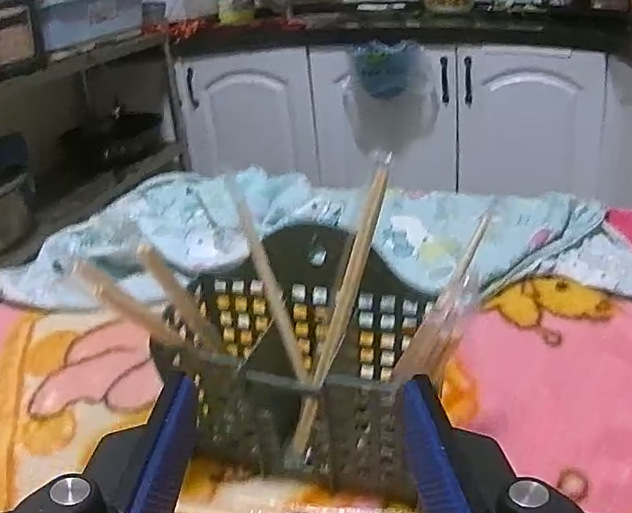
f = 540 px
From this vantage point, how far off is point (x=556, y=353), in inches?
17.3 in

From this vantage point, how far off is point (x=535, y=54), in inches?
49.8 in

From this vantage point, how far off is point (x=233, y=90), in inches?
61.5 in

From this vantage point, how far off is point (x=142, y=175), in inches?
57.9 in

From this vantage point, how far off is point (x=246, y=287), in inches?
14.7 in

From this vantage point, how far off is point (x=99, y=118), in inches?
63.5 in

